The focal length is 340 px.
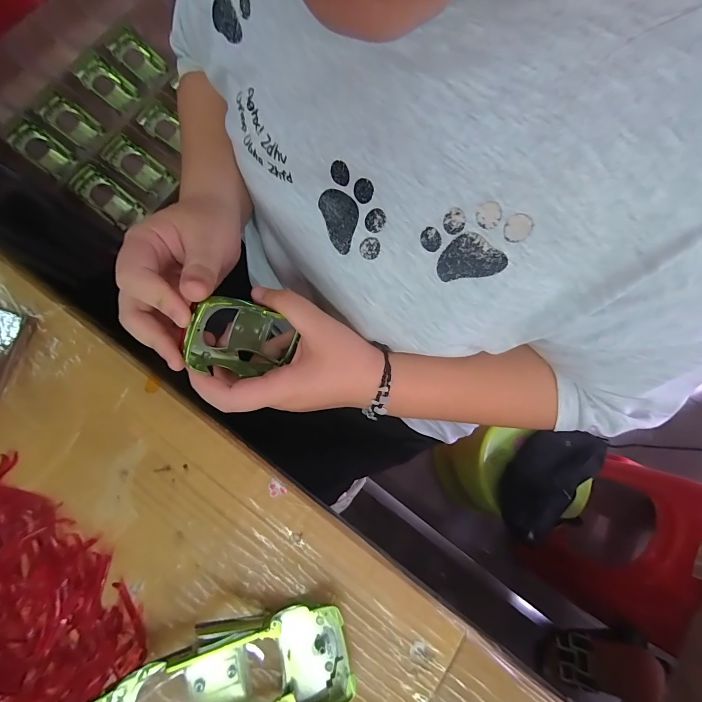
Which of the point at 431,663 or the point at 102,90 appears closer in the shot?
the point at 431,663

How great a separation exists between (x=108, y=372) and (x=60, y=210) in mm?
511

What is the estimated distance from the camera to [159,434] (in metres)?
0.234

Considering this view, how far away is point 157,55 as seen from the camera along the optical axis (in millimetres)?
607

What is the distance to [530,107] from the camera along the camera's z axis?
144 mm

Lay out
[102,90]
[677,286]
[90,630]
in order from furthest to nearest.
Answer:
[102,90] → [90,630] → [677,286]

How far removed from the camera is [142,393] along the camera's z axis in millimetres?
243

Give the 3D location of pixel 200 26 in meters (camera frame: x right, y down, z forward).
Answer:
(-0.109, -0.235, 0.245)

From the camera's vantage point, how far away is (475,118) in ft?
0.523

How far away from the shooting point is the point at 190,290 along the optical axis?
0.206 meters

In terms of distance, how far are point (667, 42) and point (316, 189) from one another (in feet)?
0.598

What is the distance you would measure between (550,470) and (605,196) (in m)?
0.701

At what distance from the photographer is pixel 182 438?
0.234 m

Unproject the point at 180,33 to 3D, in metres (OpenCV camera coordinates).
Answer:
(-0.164, -0.306, 0.326)

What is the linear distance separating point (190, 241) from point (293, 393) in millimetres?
125

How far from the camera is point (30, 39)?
2.056 ft

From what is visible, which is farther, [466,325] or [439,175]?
[466,325]

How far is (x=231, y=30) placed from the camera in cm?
23.0

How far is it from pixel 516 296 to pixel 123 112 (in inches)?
29.16

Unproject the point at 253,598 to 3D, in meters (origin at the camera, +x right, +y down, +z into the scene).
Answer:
(-0.061, 0.156, 0.213)

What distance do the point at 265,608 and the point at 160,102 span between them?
70.6 cm

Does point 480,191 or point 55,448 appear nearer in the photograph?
point 480,191

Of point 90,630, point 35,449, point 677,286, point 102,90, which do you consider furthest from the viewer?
point 102,90
